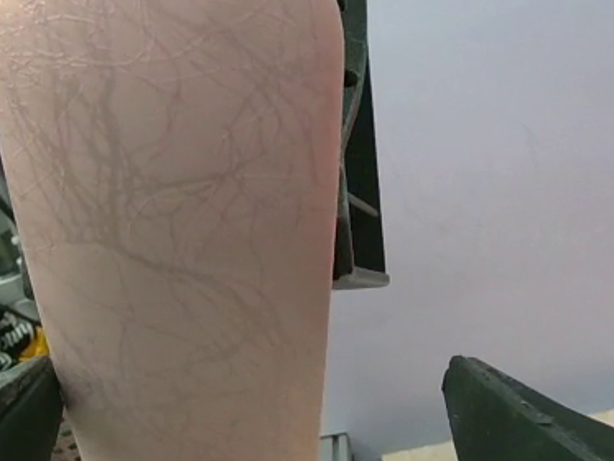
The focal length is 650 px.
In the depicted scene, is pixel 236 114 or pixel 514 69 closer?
pixel 236 114

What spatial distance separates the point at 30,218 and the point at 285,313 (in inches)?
1.99

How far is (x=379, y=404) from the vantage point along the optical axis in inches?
31.95

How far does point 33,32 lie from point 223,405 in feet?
0.242

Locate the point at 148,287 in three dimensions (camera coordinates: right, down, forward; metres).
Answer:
(-0.029, 0.010, 0.117)

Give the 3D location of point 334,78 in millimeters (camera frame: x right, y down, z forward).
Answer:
(5, -26, 114)

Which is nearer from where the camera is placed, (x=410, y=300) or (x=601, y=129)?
(x=601, y=129)

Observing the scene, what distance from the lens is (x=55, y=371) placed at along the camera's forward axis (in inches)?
5.29

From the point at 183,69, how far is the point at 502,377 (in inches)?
3.32

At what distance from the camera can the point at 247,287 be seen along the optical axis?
0.386 feet

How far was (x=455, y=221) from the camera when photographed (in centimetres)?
74.2

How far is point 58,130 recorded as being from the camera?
106 mm

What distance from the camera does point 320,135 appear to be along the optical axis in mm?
114

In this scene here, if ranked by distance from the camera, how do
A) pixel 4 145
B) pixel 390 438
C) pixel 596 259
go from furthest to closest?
pixel 390 438 → pixel 596 259 → pixel 4 145

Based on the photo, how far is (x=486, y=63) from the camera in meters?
0.692

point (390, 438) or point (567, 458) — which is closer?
point (567, 458)

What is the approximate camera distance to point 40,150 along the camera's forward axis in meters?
0.109

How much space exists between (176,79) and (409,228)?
2.158 ft

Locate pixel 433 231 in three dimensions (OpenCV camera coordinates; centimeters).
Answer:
(14.4, 0.2, 74.6)

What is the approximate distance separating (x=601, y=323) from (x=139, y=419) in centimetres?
75.4

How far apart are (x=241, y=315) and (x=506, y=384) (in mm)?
53

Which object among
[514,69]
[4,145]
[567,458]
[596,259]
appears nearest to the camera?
[567,458]

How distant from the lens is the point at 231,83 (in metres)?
0.103
